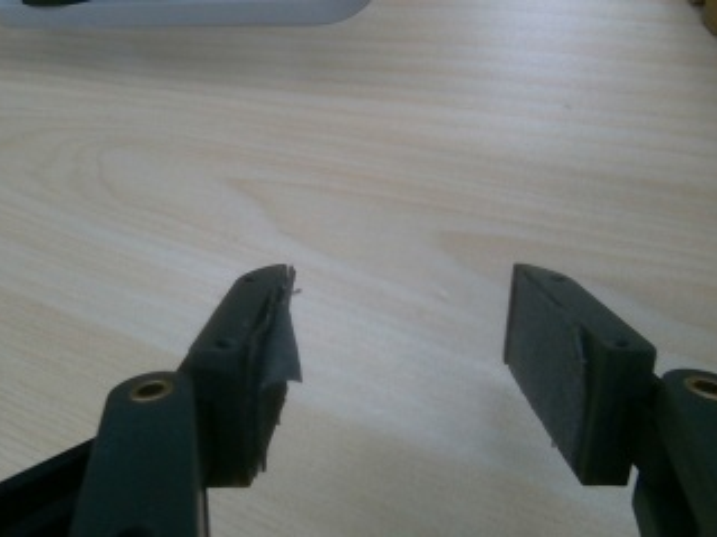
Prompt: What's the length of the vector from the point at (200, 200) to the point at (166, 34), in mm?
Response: 117 millimeters

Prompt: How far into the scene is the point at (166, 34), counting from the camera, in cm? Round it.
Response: 25 centimeters

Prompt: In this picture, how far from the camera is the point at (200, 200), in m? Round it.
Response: 0.19 meters

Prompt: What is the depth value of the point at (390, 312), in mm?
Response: 150 millimeters

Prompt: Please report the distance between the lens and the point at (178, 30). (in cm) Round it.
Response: 25 centimeters

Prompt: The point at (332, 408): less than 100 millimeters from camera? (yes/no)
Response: no

